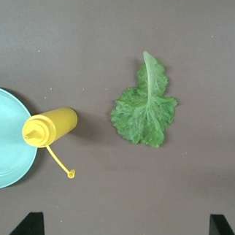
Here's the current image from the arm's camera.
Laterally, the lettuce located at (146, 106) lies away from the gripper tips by 1.1 centimeters right.
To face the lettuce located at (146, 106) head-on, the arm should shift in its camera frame up.
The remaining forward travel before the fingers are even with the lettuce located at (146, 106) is 36.0 centimeters.
